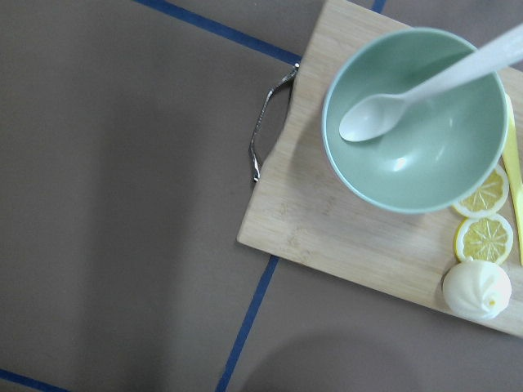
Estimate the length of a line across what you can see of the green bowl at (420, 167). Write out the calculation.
True size ≈ 13.5 cm
Edge pixels: (358, 52), (471, 191)
Size in pixels = √((471 − 358)² + (191 − 52)²) = 179 px
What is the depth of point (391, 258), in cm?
37.1
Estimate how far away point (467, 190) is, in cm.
28.7
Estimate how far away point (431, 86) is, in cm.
28.8
